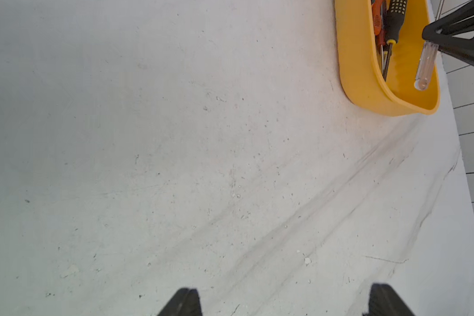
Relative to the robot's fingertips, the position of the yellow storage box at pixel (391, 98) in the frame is higher.
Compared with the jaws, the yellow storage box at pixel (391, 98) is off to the right.
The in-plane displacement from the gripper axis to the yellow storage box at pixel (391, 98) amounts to 0.16 m to the right and 0.06 m down.
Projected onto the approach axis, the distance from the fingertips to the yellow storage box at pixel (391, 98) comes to 0.32 m.
